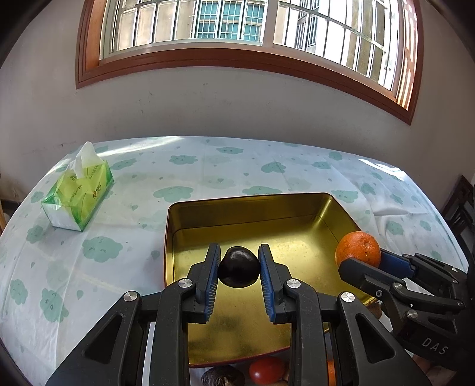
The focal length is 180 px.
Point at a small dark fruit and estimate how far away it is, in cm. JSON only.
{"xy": [240, 267], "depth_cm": 10.4}
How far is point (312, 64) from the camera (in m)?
0.447
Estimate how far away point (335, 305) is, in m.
0.065
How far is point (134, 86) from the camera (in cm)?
46.9
